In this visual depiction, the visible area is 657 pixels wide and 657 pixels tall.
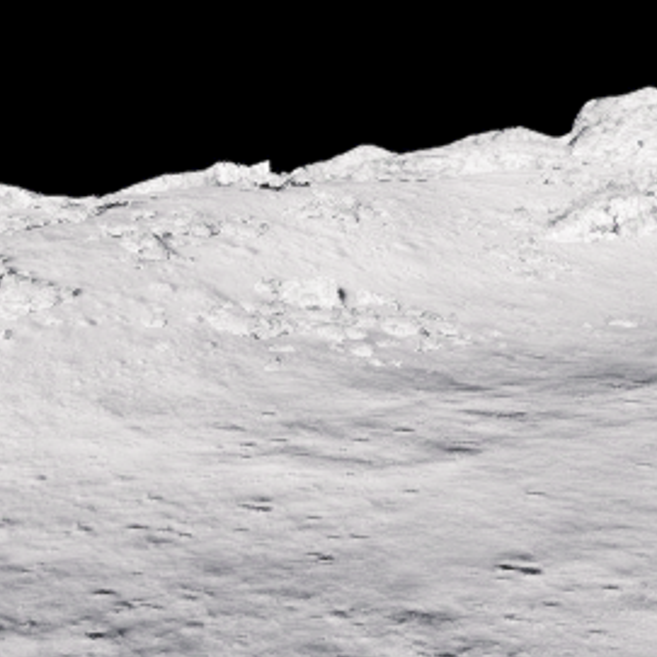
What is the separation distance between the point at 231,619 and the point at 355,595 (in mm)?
2209

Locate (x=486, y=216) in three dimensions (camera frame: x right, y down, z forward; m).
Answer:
(9.75, -6.51, 49.07)

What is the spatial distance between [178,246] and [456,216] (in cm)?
1769

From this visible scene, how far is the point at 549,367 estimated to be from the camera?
28599 mm

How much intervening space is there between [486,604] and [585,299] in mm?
27987

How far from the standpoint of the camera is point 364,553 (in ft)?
48.7

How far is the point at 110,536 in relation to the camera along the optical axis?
16.9m

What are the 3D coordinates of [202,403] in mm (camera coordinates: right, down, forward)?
(-4093, 2579, 25508)

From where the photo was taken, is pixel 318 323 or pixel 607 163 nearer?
pixel 318 323

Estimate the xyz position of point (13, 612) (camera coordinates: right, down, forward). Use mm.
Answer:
(-5813, 5262, 13879)

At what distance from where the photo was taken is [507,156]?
204 feet

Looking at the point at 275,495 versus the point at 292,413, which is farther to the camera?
the point at 292,413

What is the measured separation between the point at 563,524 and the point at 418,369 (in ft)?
44.0

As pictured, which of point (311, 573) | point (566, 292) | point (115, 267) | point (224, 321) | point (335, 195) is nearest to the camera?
point (311, 573)

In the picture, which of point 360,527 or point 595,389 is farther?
point 595,389

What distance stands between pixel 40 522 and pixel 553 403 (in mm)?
15238

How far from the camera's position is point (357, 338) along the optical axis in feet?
103

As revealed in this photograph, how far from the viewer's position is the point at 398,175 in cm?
5706

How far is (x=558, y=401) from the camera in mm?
24192

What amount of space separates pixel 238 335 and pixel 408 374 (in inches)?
278

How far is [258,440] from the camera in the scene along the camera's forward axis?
2259 centimetres

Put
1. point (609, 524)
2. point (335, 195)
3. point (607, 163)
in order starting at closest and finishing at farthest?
point (609, 524)
point (335, 195)
point (607, 163)

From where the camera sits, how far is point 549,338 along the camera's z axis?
107ft
